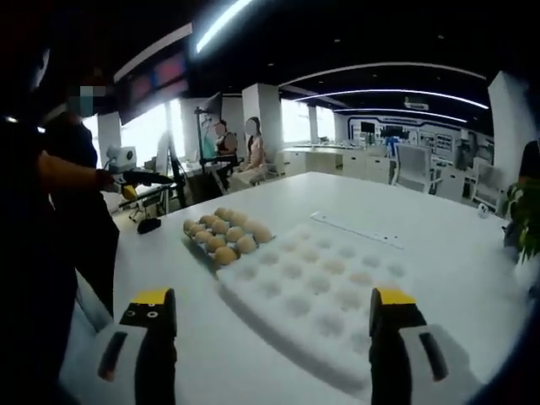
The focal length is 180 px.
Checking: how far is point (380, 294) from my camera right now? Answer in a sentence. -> Its depth is about 0.083 meters.
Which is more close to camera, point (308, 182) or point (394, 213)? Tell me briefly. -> Looks like point (394, 213).
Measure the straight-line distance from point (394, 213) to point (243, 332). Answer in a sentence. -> The distance is about 0.551 meters.
